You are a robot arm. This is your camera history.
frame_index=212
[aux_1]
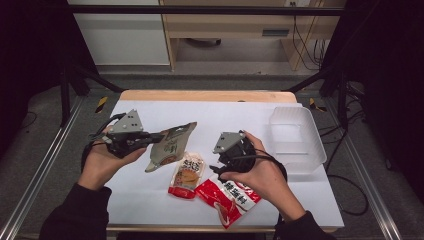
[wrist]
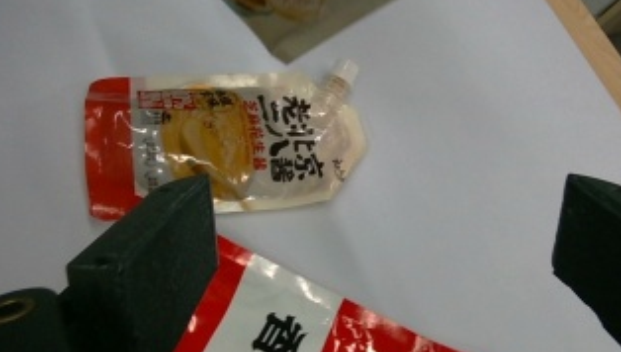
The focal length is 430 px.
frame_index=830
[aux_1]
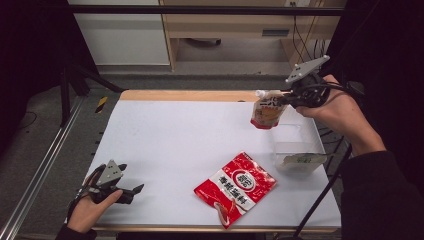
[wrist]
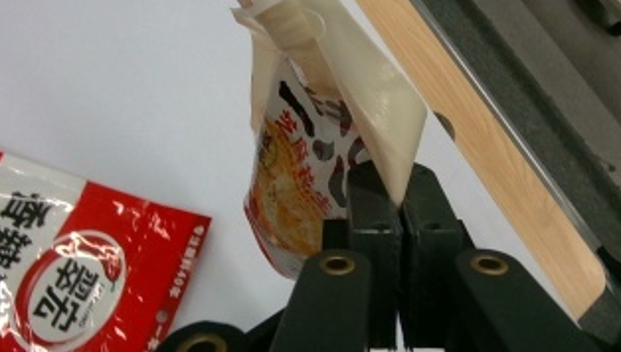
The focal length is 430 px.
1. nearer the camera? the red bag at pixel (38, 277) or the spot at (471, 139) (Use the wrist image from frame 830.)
It's the red bag at pixel (38, 277).
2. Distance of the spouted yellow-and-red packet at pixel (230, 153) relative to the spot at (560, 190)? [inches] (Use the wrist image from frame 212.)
9.8 in or so.
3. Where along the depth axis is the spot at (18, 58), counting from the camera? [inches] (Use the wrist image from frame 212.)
The spot at (18, 58) sits about 10.2 in away.
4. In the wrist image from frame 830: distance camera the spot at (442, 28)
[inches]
About 52.9 in.
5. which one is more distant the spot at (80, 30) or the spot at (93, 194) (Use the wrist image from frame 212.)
The spot at (80, 30) is further.
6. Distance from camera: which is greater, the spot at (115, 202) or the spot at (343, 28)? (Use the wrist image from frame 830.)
The farther one is the spot at (115, 202).
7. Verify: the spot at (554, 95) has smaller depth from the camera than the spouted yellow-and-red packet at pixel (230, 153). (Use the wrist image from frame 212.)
No
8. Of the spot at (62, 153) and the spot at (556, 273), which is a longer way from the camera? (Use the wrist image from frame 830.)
The spot at (556, 273), it's more distant.
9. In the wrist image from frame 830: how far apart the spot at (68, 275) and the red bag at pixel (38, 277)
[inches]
About 0.7 in, straight-line.
